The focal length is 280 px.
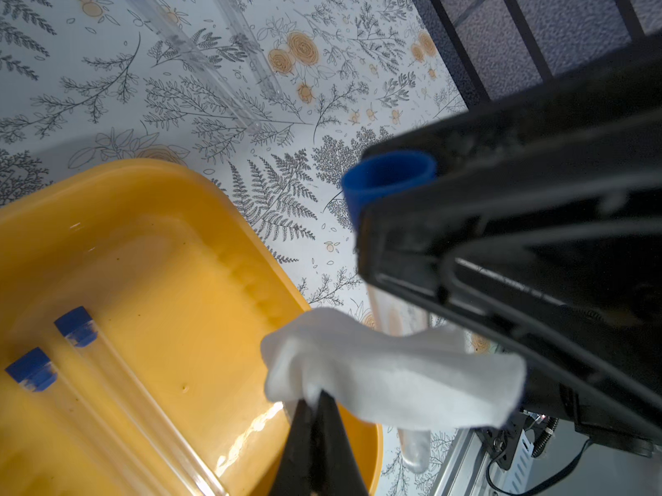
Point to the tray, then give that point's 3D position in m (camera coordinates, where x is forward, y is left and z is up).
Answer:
(169, 189), at (0.164, 0.099, 0.034)

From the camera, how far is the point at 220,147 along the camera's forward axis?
238 mm

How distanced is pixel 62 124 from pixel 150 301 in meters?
0.129

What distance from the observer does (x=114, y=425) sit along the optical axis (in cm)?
16.3

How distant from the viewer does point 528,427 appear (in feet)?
1.304

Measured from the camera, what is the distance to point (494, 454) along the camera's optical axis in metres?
0.347

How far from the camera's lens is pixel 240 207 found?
23.8 centimetres

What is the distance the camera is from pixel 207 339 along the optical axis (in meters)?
0.201

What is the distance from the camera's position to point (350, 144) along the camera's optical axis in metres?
0.327

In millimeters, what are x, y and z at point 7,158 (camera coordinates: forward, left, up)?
(161, 203, 53)

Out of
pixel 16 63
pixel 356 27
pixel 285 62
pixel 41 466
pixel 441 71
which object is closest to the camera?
pixel 41 466

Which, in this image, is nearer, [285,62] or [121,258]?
[121,258]

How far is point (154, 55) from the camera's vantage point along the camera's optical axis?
222 mm

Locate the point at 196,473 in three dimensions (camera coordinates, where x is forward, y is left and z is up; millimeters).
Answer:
(182, 90, -142)

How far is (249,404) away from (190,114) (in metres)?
0.227

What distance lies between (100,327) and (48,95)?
0.154m

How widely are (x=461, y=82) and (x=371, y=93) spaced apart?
0.267m

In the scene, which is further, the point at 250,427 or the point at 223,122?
the point at 223,122

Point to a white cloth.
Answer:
(392, 378)
